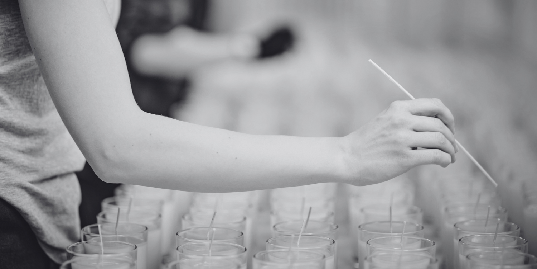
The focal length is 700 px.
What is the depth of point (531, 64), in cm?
92.7
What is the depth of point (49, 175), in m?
0.691
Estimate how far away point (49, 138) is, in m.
0.693
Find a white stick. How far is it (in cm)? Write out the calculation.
Pixel: (456, 140)
Endpoints: (370, 59), (497, 183)
Size in pixels = sqrt((497 - 370)^2 + (183 - 59)^2) = 177 px
True size ≈ 17.0 cm
Distance from the camera = focal length * true size / size in pixels = 700 * 17.0 / 177 = 67.2 cm
